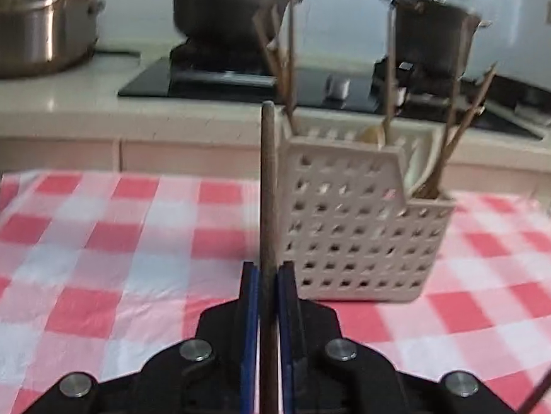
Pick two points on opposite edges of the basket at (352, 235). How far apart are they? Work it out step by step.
Physical size ~ 16.4 cm
Edges: (362, 299), (367, 118)
Size in the image = sqrt((367 - 362)**2 + (299 - 118)**2) = 181 px
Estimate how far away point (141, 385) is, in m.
0.067
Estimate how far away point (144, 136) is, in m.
0.495
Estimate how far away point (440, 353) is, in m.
0.277
